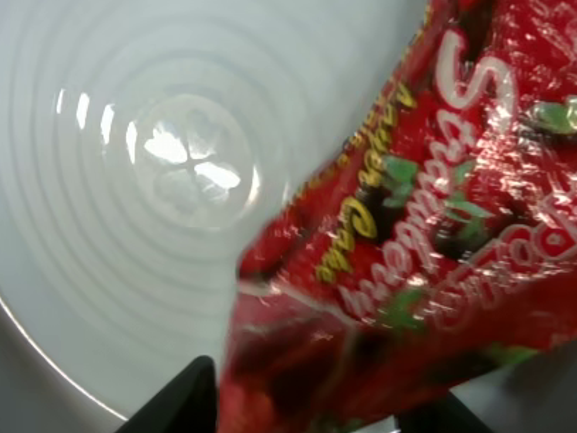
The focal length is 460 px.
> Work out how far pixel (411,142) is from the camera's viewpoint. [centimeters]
~6.5 centimeters
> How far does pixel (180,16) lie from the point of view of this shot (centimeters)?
~9.3 centimeters
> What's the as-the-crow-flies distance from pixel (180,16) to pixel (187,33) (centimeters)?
~0.4 centimeters
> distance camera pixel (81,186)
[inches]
~4.4 inches
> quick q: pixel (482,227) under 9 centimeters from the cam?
yep
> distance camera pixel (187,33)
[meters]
~0.094 meters
